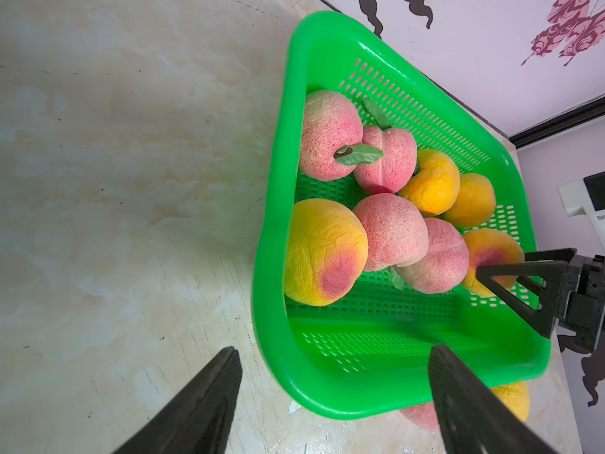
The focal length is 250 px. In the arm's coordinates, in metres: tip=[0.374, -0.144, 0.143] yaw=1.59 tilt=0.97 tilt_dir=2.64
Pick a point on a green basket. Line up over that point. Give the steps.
Green basket: pixel (268, 235)
Where the gripper would land: (292, 352)
Gap right in the picture ≈ -0.015 m
Gap up in the picture ≈ 0.051 m
Picture right, in the arm's axes = (cos(yaw), sin(yaw)) = (cos(1.59), sin(1.59)) = (-0.019, 1.000)
Picture up, in the arm's axes = (-sin(yaw), cos(yaw)) = (-1.000, -0.019)
Move = gap right · picture right + gap up · picture up = -0.015 · (-0.019, 1.000) + 0.051 · (-1.000, -0.019) = (-0.051, -0.016) m
Target = tip + move = (0.374, -0.144) + (-0.051, -0.016) = (0.323, -0.160) m
Distance to move = √((-0.051)² + (-0.016)²) = 0.053 m
Lined up already (within 0.02 m)? 0.053 ≥ 0.02, so no
